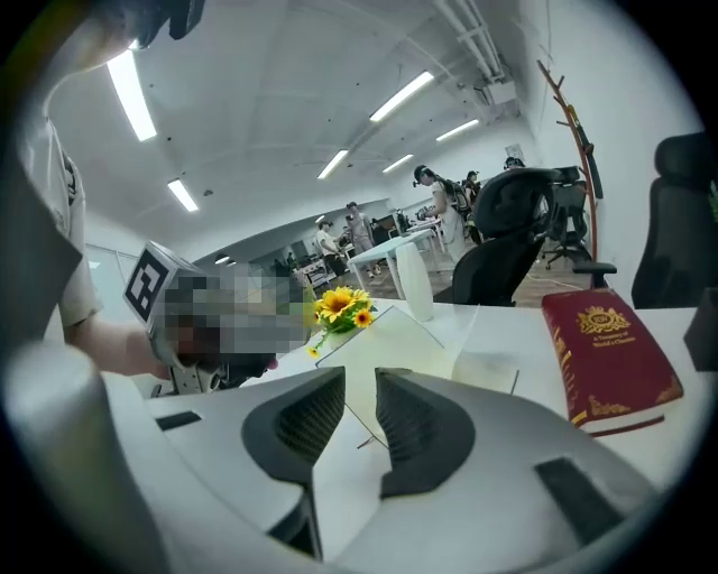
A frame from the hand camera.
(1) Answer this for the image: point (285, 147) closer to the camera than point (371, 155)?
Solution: yes
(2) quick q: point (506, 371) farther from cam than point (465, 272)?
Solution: no
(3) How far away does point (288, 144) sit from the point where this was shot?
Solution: 10.2 feet
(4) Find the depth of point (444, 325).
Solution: 1.3 feet
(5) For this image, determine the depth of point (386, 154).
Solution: 16.2 feet
